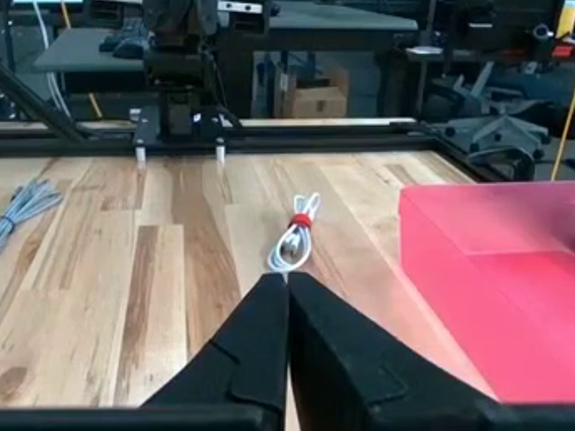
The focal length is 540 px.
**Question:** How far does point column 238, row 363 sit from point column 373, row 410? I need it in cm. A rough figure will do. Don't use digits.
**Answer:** Two centimetres

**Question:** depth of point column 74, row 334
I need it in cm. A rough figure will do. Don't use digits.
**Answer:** Thirty-seven centimetres

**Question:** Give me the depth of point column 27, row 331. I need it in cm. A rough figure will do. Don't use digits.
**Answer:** Thirty-seven centimetres

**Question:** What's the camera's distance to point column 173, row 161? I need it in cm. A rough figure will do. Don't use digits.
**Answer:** Seventy-one centimetres

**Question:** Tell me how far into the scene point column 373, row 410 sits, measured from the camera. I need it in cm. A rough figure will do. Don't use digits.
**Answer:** Six centimetres

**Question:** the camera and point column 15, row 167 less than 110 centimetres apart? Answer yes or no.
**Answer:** Yes

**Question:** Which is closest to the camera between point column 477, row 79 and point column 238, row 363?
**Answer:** Point column 238, row 363

